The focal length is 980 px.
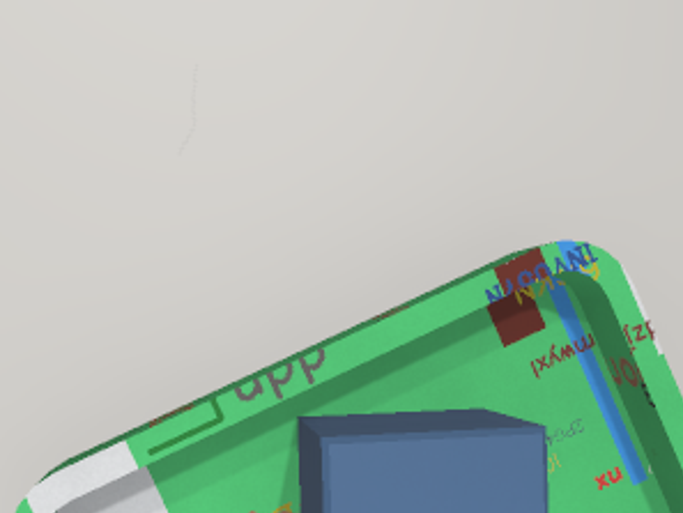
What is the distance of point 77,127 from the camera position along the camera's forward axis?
222 millimetres

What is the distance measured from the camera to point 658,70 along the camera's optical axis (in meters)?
0.244

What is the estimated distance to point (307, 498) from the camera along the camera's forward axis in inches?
8.07

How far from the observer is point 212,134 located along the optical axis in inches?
8.91

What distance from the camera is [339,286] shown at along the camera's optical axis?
0.228 m

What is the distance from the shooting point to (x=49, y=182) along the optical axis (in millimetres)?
220

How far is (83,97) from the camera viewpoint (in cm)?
22.2

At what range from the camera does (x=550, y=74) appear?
9.44 inches

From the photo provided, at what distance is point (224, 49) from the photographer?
0.748ft

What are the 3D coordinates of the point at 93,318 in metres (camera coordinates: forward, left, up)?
(0.219, 0.056, -0.014)
